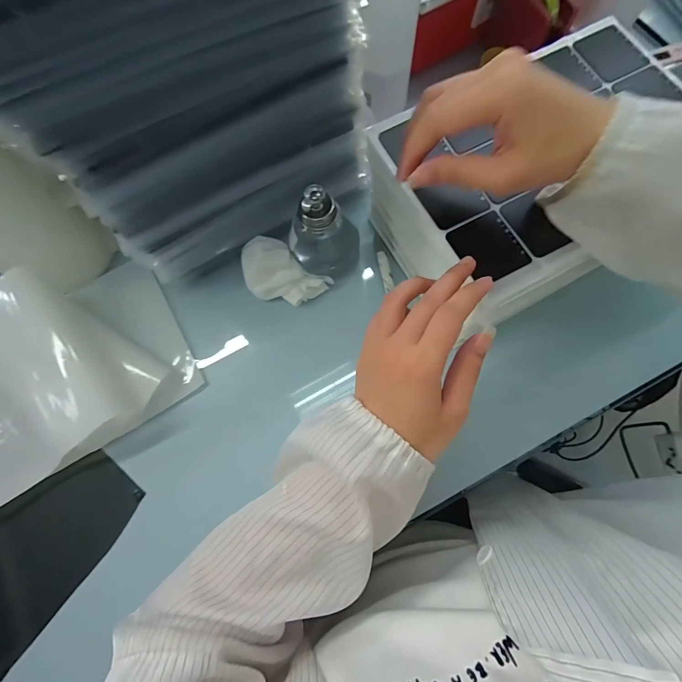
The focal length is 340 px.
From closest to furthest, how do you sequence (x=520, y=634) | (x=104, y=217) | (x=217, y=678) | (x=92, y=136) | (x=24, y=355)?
(x=520, y=634) < (x=217, y=678) < (x=92, y=136) < (x=104, y=217) < (x=24, y=355)

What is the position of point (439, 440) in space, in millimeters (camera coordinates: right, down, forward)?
(64, 64, 219)

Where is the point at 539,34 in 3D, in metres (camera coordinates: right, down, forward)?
(0.236, -0.365, 0.405)

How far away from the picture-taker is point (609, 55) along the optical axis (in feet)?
1.110

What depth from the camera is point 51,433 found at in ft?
1.175

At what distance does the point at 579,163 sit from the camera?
0.673 ft

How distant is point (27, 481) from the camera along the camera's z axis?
1.174 ft

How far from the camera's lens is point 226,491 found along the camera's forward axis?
0.474 metres

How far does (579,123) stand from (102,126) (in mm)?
330

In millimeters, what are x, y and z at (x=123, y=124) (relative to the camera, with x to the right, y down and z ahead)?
(-172, -170, 269)

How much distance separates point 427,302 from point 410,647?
0.750 feet

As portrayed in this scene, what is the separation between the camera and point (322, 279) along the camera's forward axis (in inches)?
15.69

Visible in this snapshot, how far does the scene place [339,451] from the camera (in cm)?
21.5

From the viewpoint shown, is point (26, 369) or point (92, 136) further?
point (26, 369)

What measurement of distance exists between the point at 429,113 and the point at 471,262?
10.3 cm

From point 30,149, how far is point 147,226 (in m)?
0.095

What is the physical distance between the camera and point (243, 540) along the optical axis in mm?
241

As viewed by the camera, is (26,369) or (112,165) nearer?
(112,165)

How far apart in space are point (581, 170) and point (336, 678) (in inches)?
13.81

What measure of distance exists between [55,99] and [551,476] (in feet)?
2.173

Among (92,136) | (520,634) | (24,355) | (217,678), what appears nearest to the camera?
(520,634)

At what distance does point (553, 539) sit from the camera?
27.0 centimetres
